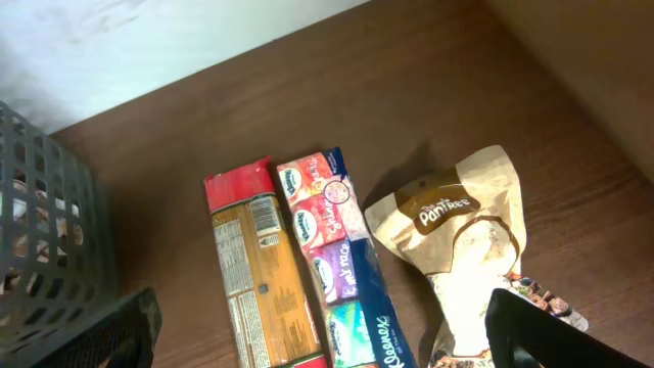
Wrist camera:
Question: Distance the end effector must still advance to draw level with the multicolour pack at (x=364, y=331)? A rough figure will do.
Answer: 13 centimetres from the fingertips.

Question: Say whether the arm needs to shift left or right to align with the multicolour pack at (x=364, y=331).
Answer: The multicolour pack at (x=364, y=331)? right.

